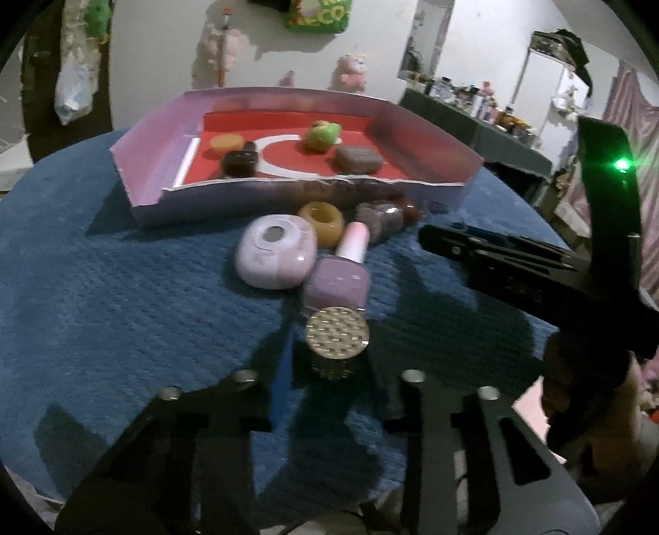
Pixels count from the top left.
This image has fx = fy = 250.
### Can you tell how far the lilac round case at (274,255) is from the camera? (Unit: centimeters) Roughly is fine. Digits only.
13

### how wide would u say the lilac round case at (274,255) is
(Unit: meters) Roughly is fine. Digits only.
0.05

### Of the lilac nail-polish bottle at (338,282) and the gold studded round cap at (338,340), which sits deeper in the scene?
lilac nail-polish bottle

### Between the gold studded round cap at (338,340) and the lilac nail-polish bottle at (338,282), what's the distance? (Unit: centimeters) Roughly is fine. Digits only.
4

